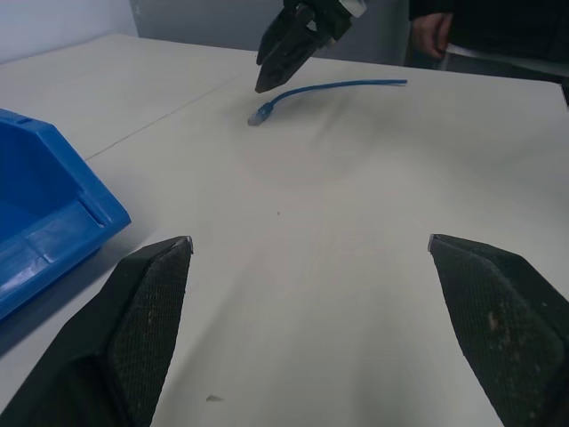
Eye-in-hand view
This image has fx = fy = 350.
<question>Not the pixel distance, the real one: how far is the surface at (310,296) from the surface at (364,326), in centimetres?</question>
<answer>3.4cm</answer>
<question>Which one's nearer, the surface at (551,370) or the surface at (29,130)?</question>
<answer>the surface at (551,370)</answer>
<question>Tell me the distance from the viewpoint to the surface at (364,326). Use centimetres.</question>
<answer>17.6cm</answer>
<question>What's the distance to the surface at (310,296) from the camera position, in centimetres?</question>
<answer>19.5cm</answer>
